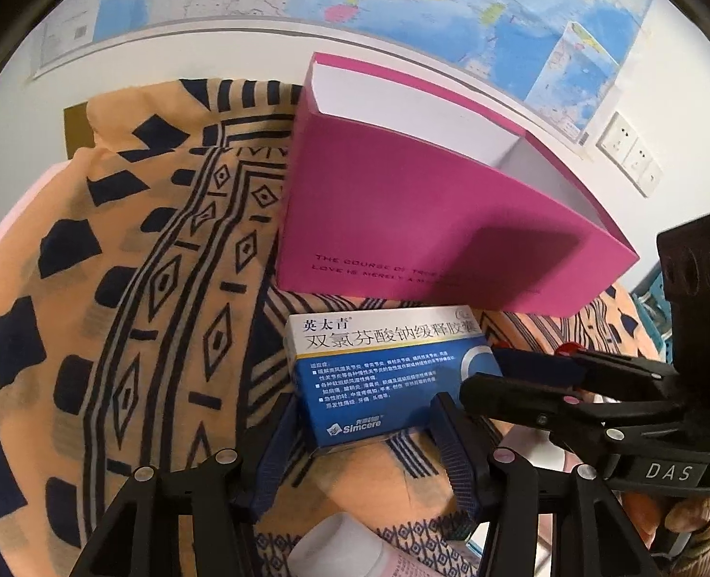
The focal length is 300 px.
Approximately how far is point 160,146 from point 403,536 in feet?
1.440

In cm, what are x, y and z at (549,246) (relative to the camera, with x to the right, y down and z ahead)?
(12.2, -3.0, 15.9)

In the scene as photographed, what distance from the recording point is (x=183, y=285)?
15.2 cm

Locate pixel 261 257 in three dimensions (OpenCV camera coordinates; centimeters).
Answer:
(-5.9, -2.1, 18.3)

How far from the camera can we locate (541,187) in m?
0.302

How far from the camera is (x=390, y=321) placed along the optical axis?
147 millimetres

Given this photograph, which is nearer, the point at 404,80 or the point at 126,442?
the point at 126,442

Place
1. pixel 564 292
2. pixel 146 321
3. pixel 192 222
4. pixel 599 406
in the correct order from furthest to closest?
pixel 564 292, pixel 192 222, pixel 146 321, pixel 599 406

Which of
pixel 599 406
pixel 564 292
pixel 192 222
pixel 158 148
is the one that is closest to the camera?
pixel 599 406

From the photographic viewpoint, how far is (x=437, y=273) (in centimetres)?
17.3

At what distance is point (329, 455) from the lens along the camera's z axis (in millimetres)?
117

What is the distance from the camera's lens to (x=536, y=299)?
0.211 m

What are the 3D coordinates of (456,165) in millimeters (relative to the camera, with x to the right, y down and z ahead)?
(43, -54, 114)

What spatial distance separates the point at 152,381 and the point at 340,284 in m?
0.116

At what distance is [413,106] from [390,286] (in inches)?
9.82

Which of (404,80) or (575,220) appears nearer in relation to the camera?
(575,220)

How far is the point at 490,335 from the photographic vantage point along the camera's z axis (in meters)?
0.199

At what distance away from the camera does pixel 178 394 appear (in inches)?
4.44

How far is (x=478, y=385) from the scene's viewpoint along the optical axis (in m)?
0.112

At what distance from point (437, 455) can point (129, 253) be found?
0.730 ft

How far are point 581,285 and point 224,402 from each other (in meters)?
0.275

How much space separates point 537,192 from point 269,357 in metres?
0.160

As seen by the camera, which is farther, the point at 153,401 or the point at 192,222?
the point at 192,222
